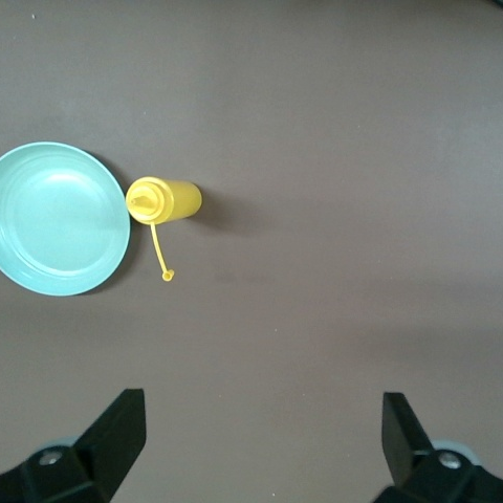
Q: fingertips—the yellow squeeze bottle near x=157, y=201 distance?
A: around 28.0 centimetres
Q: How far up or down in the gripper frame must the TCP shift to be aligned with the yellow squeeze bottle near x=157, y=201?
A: up 8.3 centimetres
